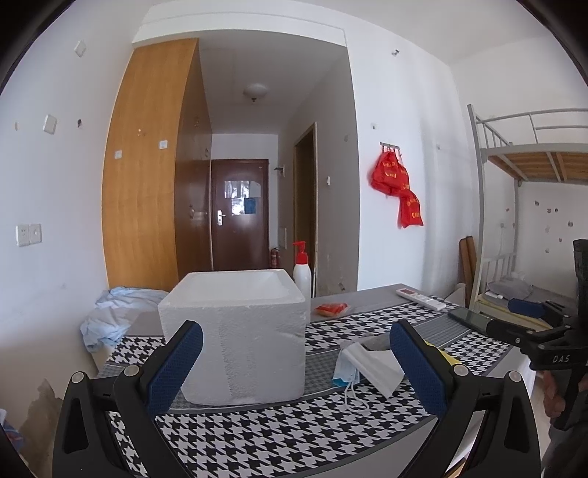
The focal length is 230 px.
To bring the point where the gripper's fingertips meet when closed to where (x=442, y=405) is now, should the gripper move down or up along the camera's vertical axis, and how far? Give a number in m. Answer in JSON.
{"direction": "down", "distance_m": 0.017}

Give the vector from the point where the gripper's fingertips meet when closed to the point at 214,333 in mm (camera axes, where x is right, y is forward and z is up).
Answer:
(-95, 111, -56)

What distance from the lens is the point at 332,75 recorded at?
1668mm

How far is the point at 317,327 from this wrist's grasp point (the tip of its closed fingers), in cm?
42.2

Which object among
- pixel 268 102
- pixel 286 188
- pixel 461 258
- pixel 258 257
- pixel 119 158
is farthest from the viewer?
pixel 258 257

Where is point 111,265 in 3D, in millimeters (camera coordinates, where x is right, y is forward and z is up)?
(-1319, 1217, -69)

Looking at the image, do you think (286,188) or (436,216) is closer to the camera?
(436,216)

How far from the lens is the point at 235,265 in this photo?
3.989 meters

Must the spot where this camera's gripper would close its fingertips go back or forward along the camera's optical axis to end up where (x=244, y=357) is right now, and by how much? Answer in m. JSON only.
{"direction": "forward", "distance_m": 0.125}

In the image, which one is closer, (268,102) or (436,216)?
(436,216)

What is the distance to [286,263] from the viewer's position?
3.689 metres

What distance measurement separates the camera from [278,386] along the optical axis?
27.5 cm

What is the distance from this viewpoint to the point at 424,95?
1590 mm

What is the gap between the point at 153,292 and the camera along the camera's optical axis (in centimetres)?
127.5

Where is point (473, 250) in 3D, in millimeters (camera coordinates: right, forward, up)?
(1990, 1964, 60)

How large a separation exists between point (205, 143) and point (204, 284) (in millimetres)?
3043

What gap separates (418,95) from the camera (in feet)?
5.144

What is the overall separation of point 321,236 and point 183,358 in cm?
222.4

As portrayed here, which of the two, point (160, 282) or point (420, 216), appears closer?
point (160, 282)

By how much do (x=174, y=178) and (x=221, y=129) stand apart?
273.1cm

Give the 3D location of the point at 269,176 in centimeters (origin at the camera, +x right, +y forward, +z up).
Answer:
(-48.5, 391.9, 143.8)

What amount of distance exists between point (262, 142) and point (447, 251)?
3515mm

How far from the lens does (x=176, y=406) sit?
24.6 cm

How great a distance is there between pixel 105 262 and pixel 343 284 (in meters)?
1.899

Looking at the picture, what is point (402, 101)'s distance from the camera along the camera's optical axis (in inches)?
60.24

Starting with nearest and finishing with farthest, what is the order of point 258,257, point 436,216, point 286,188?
1. point 436,216
2. point 286,188
3. point 258,257

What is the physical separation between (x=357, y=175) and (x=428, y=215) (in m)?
0.814
